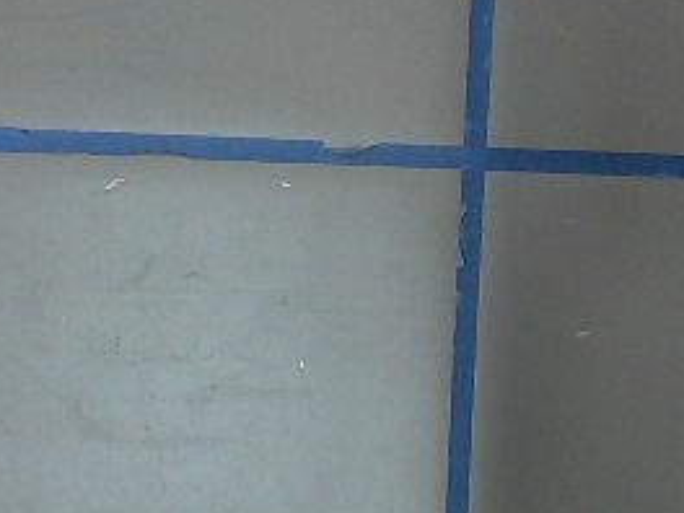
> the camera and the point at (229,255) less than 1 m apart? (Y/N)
Y
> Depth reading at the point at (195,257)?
0.525 m
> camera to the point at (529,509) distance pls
0.528 m
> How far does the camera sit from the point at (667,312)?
0.514 m
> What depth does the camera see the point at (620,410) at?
0.520 m
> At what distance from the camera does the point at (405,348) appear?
0.523 m
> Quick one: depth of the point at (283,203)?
0.520 m
